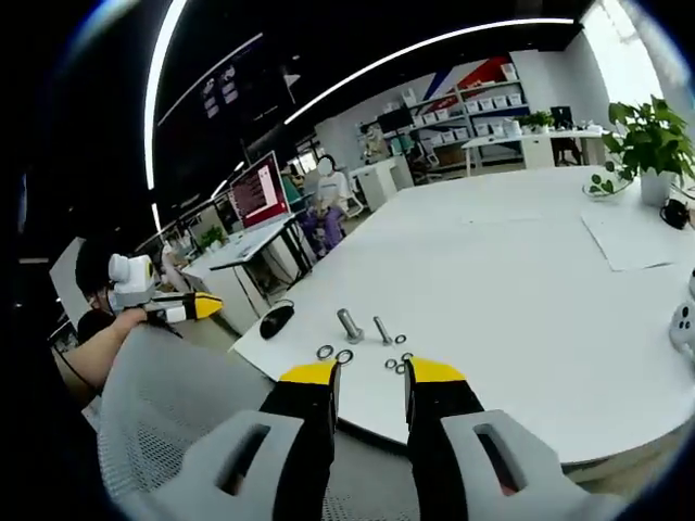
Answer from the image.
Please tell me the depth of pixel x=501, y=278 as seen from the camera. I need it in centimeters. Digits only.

37.4

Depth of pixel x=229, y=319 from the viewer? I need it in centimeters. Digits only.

203.5

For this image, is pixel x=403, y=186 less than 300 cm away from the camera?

no

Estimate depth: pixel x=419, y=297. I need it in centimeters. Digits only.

42.9

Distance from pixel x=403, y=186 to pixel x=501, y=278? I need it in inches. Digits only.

175.1

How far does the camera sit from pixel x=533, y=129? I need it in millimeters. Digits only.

2307

